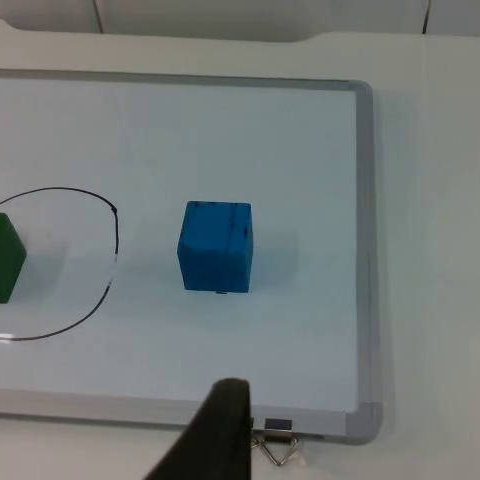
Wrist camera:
the blue cube at (216, 246) width estimate ... 5.5cm
distance between the little binder clip at (279, 447) and the whiteboard at (361, 250) ... 17.9cm
camera range to the whiteboard at (361, 250) ... 50.2cm
measured depth of the little binder clip at (279, 447) ... 40.1cm
